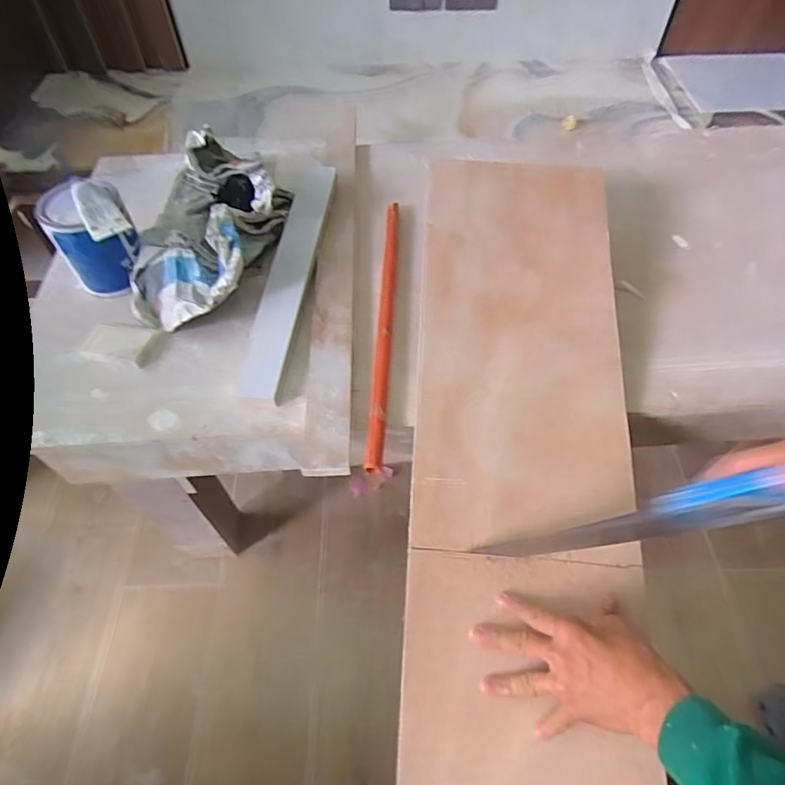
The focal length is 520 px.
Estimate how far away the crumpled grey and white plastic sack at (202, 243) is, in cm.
71.8
